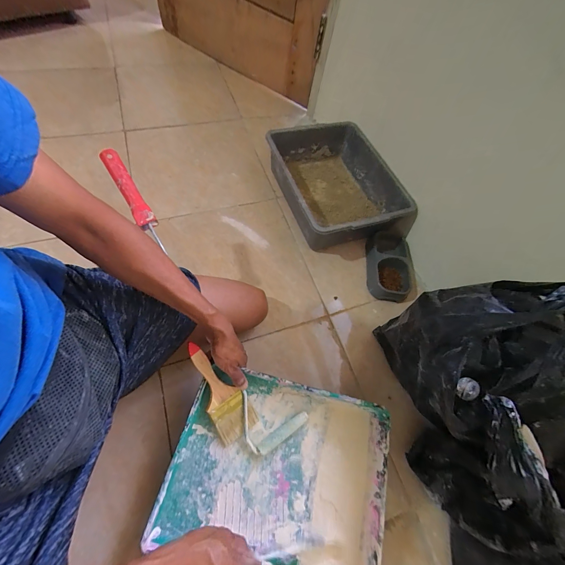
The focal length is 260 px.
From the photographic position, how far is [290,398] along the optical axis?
49.2 centimetres

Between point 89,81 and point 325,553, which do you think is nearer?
point 325,553

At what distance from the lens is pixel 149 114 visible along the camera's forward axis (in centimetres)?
86.3

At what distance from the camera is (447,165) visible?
67.4cm

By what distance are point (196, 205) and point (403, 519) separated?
83.1 cm

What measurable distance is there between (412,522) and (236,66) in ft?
4.675

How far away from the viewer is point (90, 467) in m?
0.333

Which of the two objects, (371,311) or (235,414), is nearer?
(235,414)

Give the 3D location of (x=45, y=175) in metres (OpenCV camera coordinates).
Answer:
(-0.209, -0.095, 0.231)

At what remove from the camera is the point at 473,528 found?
0.402 m

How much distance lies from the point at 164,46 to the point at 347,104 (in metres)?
0.744

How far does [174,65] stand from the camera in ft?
3.201

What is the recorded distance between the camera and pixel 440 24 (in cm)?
42.3

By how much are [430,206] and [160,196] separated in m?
0.782

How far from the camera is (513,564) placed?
1.225ft

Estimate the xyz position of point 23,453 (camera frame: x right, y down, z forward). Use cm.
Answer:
(-25.1, 16.6, 25.3)

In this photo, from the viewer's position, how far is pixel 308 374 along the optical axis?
1.848 ft

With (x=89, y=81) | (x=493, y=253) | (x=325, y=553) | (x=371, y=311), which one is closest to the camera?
(x=325, y=553)

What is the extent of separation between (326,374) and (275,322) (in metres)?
0.163

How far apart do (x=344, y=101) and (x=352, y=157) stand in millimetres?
256

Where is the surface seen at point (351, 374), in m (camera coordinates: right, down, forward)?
(0.153, 0.203, 0.578)

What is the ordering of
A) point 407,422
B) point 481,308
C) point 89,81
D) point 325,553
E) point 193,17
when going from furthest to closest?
point 193,17 → point 89,81 → point 407,422 → point 325,553 → point 481,308

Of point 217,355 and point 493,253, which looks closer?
point 217,355
